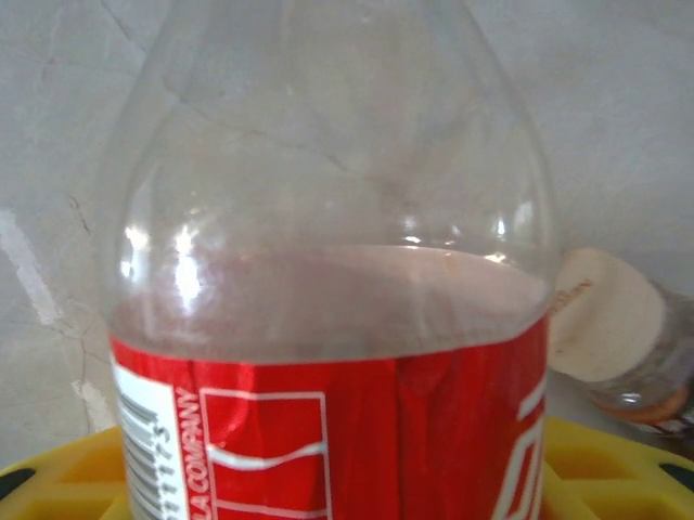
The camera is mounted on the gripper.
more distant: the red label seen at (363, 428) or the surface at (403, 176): surface at (403, 176)
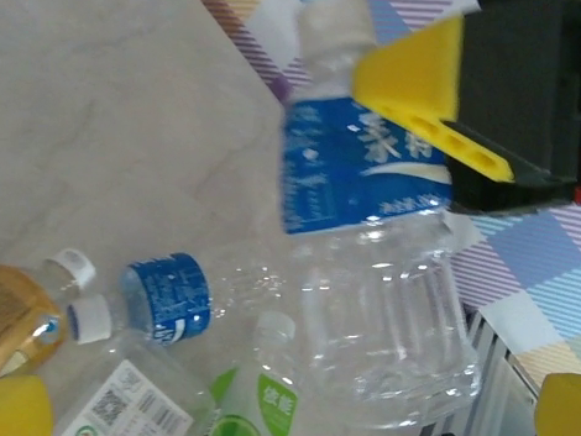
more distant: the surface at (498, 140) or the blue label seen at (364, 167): blue label seen at (364, 167)
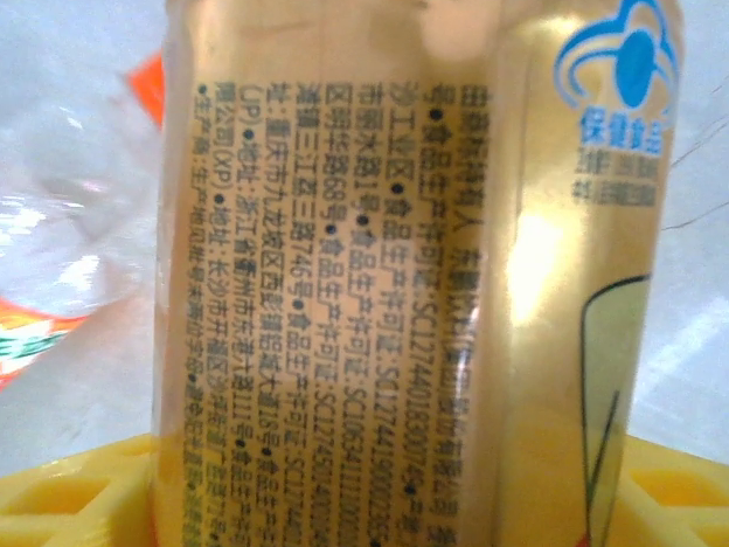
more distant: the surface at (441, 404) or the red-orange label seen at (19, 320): red-orange label seen at (19, 320)
